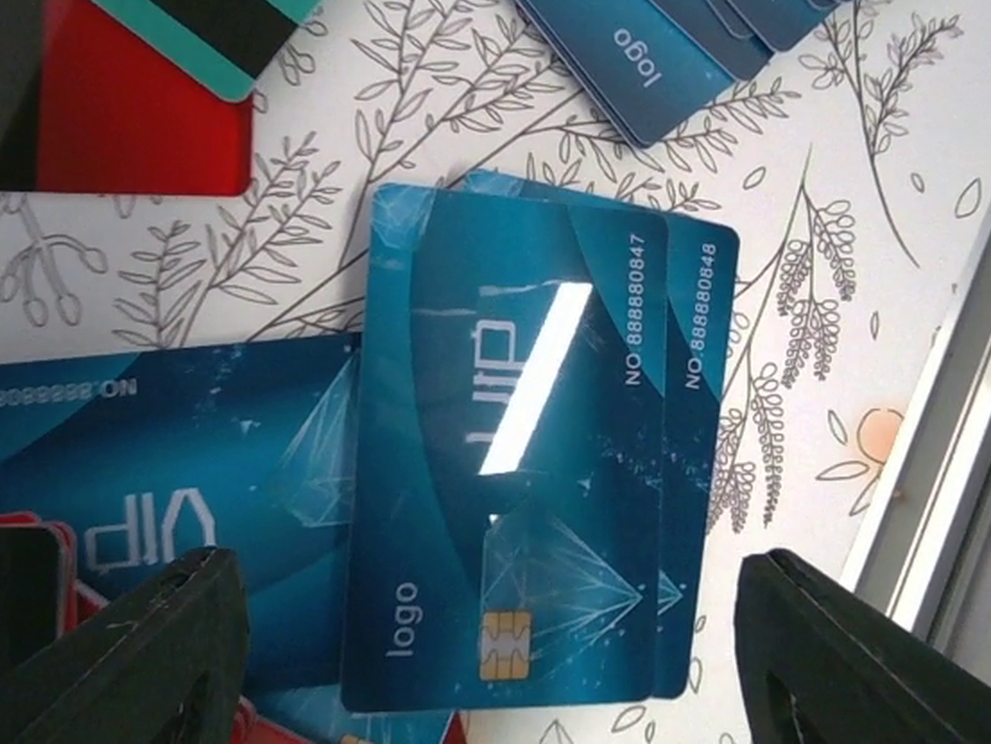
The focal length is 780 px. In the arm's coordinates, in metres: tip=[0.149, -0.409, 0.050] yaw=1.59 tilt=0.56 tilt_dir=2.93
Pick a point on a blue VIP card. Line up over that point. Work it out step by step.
Blue VIP card: at (500, 601)
Going straight down, the gripper lands at: (468, 541)
Error right in the picture ≈ 0.006 m
Error up in the picture ≈ -0.010 m
Picture right, in the arm's axes = (cos(yaw), sin(yaw)) = (cos(1.59), sin(1.59)) = (-0.019, 1.000)
Picture up, in the arm's axes = (-sin(yaw), cos(yaw)) = (-1.000, -0.019)
Move = error right * picture right + error up * picture up = 0.006 * (-0.019, 1.000) + (-0.010) * (-1.000, -0.019) = (0.010, 0.006) m
Goal = tip + move = (0.149, -0.409) + (0.010, 0.006) = (0.159, -0.403) m
Distance to move = sqrt(0.010^2 + 0.006^2) = 0.012 m
Lined up before the move (within 0.02 m)? 0.012 < 0.02, so yes
